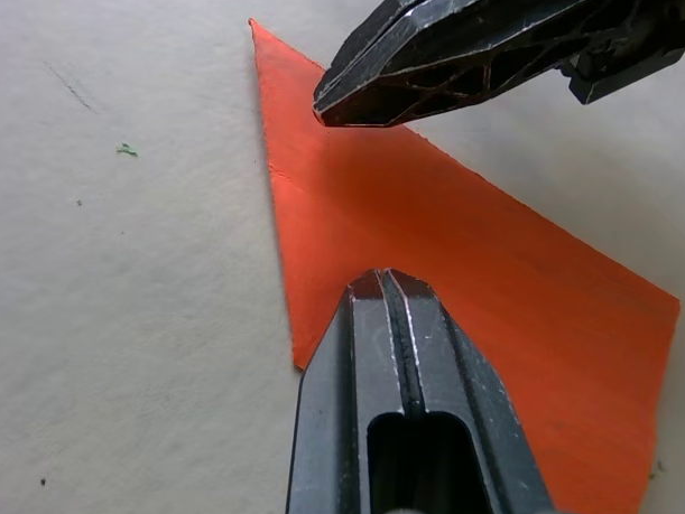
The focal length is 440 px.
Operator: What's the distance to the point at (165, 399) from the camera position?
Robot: 8.8cm
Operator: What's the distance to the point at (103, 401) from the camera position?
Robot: 8.5cm
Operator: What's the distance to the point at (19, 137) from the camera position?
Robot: 10.3cm
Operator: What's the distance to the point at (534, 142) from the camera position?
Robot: 14.2cm
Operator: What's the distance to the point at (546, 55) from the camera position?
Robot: 9.6cm
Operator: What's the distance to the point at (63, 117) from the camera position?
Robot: 10.8cm
